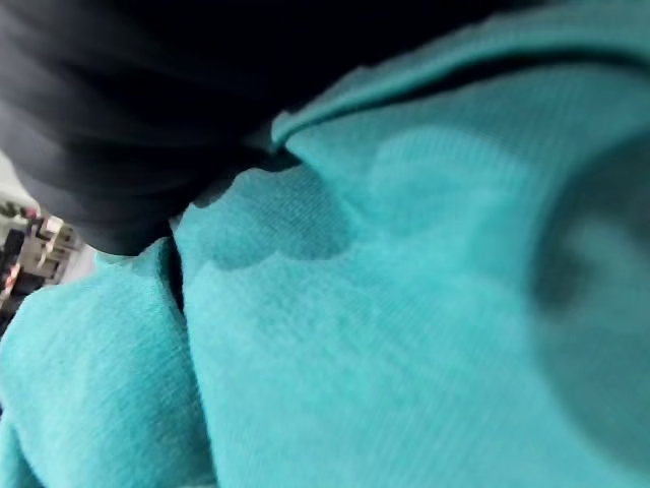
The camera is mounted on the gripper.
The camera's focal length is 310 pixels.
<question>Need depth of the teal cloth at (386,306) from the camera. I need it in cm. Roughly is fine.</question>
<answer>Approximately 6 centimeters.</answer>
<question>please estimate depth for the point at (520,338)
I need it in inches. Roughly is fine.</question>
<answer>2 inches or so.</answer>
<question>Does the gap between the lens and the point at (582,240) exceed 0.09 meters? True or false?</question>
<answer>false</answer>
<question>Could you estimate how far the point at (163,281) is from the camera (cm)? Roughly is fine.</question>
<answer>The point at (163,281) sits about 7 centimeters away.</answer>
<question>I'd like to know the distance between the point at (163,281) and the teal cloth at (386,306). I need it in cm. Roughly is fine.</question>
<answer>That's roughly 5 centimeters.</answer>
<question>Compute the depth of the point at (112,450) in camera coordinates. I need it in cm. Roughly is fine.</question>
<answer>Looks like 6 centimeters.</answer>
